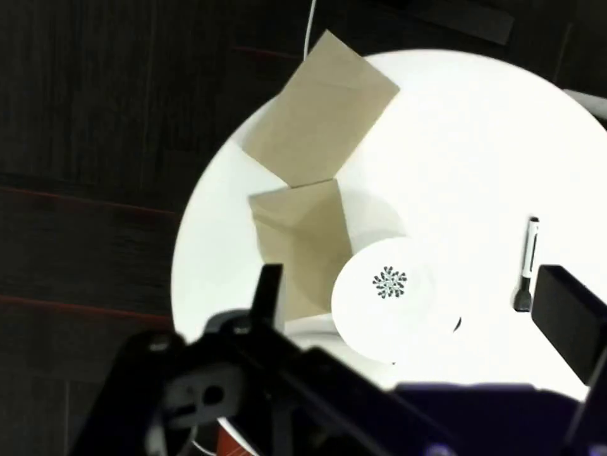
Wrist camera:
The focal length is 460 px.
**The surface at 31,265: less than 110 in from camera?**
yes

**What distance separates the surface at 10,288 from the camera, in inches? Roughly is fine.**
approximately 53 in

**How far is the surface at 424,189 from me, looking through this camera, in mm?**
approximately 541 mm

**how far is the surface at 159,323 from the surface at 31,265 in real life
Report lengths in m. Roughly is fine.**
approximately 0.39 m

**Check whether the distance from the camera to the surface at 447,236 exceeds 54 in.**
no

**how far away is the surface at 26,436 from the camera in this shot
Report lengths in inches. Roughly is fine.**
approximately 58 in

